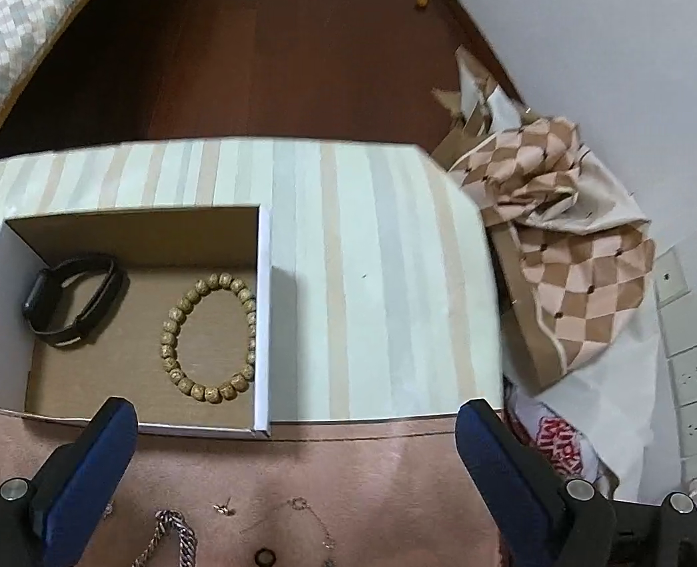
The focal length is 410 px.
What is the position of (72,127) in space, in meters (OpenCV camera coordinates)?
(-0.711, -0.421, 0.846)

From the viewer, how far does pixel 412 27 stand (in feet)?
3.997

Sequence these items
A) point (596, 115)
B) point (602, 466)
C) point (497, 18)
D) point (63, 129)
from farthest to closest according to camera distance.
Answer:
point (497, 18) → point (63, 129) → point (596, 115) → point (602, 466)

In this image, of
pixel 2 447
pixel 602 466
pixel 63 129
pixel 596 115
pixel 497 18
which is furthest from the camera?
pixel 497 18

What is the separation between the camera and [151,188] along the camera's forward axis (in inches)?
11.46

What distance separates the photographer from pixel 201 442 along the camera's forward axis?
0.223m

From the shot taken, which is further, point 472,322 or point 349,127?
point 349,127

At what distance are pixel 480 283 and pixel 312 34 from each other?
1.158 meters

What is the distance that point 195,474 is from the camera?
21.4 cm

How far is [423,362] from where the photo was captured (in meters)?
0.263

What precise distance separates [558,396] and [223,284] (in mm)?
557

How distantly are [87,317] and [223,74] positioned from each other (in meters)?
0.985

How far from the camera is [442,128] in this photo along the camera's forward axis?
1.002 m

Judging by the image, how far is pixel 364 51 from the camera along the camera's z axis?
111.2 cm

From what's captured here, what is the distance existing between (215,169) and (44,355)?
194mm

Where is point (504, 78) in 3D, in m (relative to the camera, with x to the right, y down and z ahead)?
(0.485, -0.605, 1.059)

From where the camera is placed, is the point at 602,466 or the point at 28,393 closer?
the point at 28,393

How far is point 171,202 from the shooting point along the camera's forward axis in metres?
0.289

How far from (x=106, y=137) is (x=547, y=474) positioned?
1.076 m

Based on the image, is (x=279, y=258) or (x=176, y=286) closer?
(x=176, y=286)

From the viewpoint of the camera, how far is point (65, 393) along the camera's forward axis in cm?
21.7

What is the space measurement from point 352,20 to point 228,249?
1.284 meters

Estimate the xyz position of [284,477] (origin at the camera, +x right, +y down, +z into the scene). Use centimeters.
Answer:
(-3.5, 11.5, 22.2)
